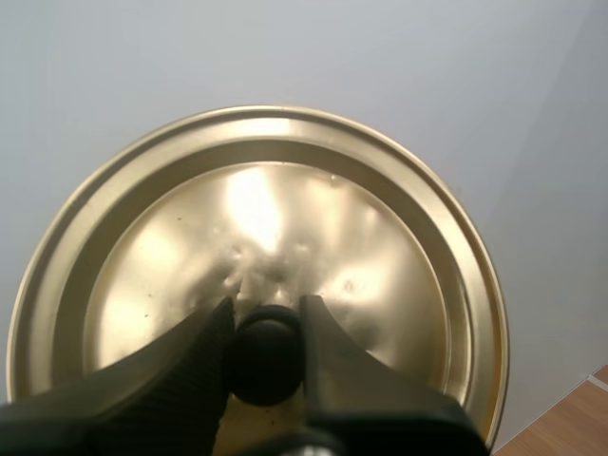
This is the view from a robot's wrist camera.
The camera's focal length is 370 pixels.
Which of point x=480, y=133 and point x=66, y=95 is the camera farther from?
point x=480, y=133
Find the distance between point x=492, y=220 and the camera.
493 mm
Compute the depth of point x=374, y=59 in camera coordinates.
407 mm
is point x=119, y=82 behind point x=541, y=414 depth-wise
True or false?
false
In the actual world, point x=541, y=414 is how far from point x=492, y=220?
362 mm
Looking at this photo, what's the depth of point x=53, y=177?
328 mm
